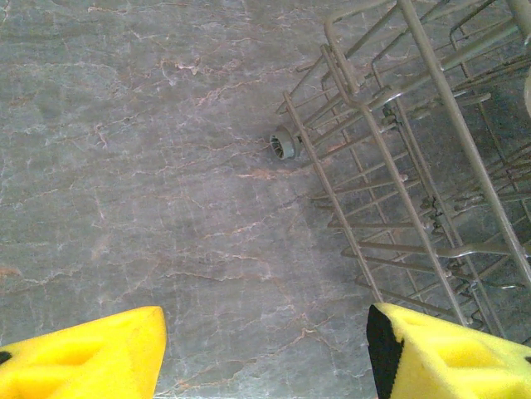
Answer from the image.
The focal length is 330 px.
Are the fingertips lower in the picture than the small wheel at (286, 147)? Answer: Yes.
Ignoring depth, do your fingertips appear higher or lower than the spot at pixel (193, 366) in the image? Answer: Higher.
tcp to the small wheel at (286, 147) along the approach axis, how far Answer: 0.224m.
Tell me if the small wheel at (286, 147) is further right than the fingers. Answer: Yes.
